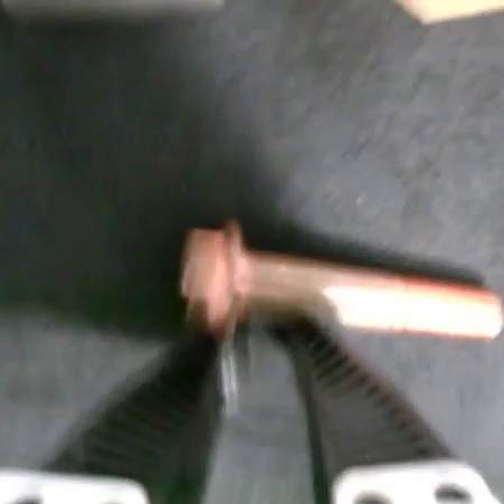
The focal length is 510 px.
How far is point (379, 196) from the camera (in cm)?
9.2
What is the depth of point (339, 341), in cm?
10.3
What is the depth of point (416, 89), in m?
0.09
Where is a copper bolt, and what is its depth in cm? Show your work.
Pixel: (231, 279)
Endpoints: (182, 278), (443, 282)
Apparent size = √((443 - 182)² + (282 - 278)²) = 261 px
Actual size ≈ 5.1 cm
Depth = focal length · actual size / apparent size = 510 · 5.1 / 261 = 10.0 cm
